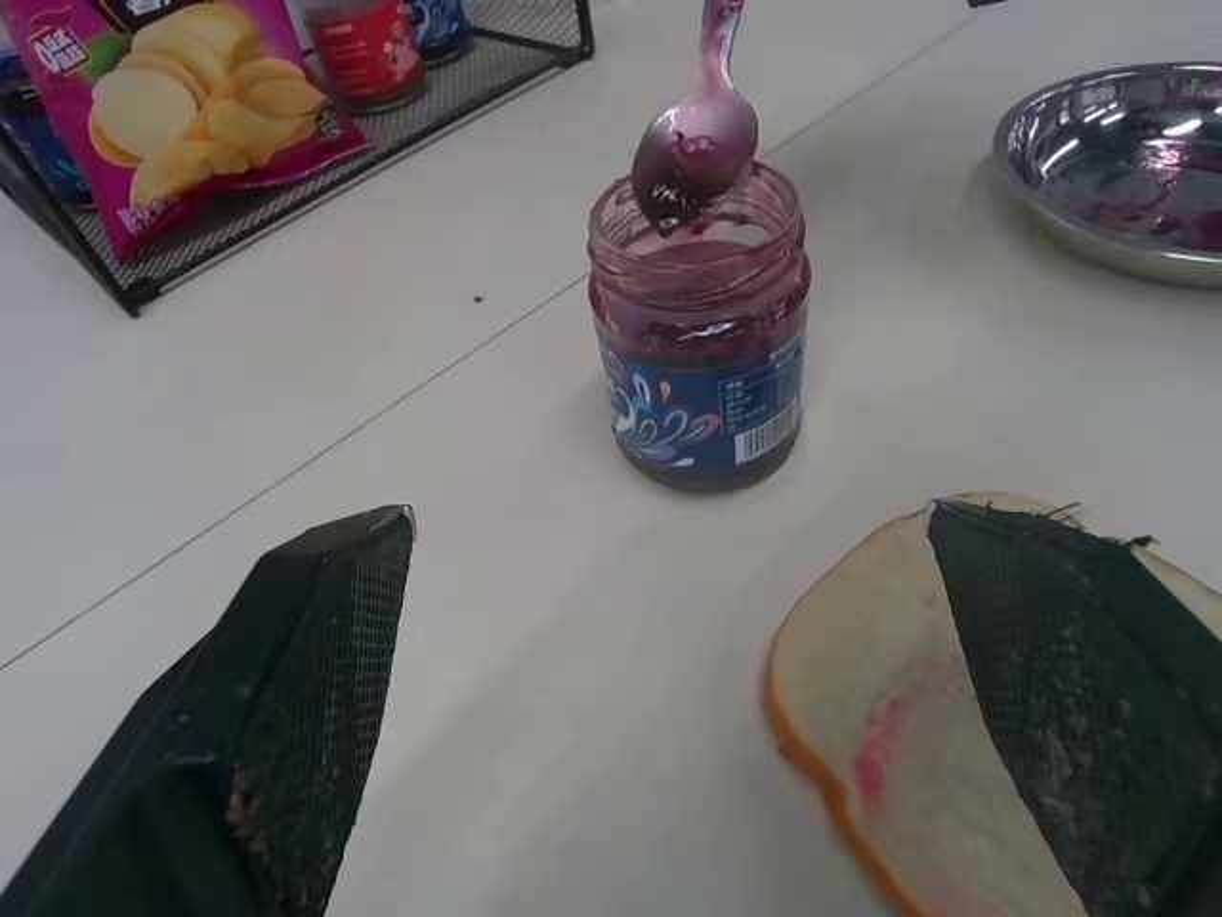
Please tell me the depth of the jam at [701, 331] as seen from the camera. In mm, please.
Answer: 175
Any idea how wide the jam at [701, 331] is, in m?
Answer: 0.052
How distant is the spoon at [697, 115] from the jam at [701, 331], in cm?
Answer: 4.9
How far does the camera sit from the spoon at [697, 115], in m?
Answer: 0.171
